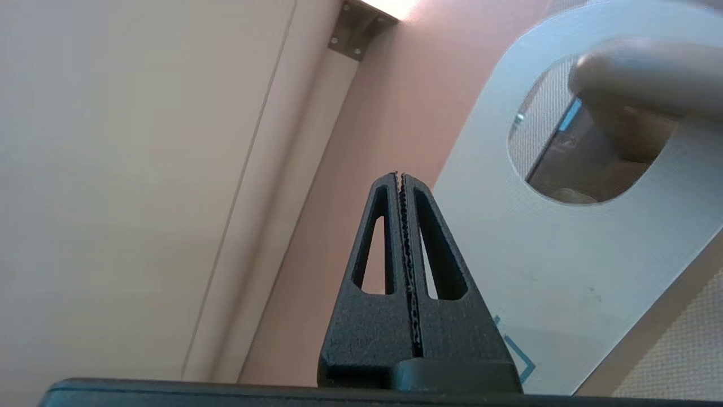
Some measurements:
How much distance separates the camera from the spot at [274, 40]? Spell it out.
Sixteen inches
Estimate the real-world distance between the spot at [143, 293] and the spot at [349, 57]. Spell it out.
Sixteen inches
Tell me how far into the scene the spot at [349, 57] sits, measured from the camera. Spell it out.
Nineteen inches
